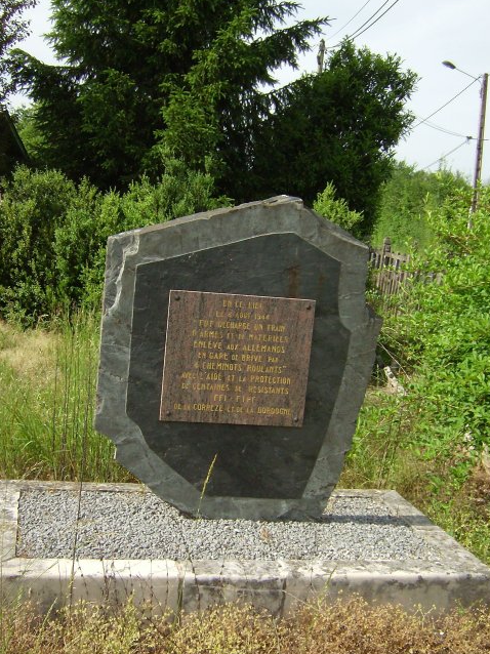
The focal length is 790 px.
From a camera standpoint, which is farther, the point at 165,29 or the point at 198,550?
the point at 165,29

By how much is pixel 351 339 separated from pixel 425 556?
1.14m

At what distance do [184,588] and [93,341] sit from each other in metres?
3.27

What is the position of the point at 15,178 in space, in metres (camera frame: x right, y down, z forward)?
(-3.12, -2.02, 10.78)

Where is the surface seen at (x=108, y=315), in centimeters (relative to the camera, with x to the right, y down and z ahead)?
(-67, -6, 386)

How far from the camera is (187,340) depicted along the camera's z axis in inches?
155

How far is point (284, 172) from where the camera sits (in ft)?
41.7

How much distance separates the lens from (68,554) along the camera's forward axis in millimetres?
3449

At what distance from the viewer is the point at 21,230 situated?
1010 centimetres

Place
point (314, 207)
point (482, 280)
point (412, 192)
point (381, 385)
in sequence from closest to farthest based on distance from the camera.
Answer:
point (482, 280) < point (381, 385) < point (314, 207) < point (412, 192)

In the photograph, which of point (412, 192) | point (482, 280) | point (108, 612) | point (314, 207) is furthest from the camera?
point (412, 192)

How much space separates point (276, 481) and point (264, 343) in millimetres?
741

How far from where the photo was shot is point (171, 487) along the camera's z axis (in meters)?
4.02

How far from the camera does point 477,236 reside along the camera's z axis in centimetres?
495

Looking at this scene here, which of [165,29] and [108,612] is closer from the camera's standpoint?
[108,612]

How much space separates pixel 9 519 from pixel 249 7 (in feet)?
31.8

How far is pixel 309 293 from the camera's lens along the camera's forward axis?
13.2ft

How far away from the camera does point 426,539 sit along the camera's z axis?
4.03 m

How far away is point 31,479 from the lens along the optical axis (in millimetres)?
4882

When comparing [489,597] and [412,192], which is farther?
[412,192]

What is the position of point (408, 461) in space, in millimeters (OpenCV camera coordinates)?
(1102, 909, 5282)

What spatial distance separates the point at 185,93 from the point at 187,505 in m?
8.65

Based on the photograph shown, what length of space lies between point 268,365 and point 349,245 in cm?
74
